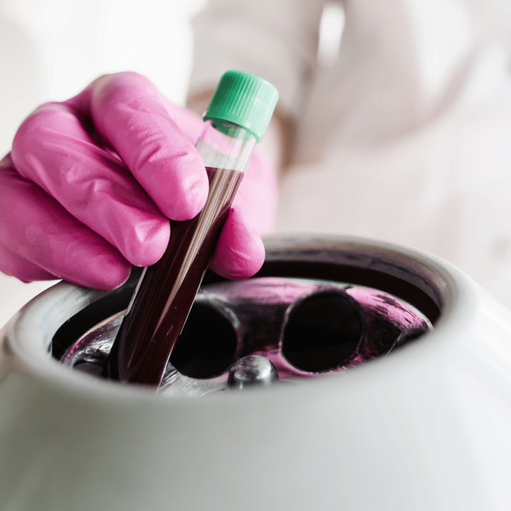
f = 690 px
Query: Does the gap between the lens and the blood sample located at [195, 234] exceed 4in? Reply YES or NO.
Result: YES
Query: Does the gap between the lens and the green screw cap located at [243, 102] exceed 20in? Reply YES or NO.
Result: NO
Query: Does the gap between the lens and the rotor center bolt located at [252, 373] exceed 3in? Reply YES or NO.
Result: YES
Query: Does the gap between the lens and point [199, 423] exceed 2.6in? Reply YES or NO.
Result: YES
